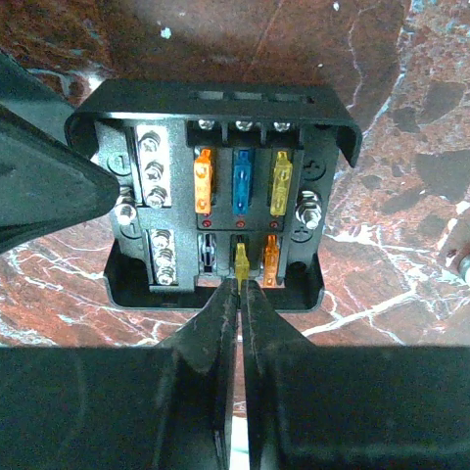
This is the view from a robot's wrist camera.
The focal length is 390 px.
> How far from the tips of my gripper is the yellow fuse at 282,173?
About 5.1 cm from the yellow fuse at 282,173.
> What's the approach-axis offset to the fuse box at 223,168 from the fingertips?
Close to 1.7 cm.
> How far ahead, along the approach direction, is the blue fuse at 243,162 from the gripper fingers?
1.4 cm.
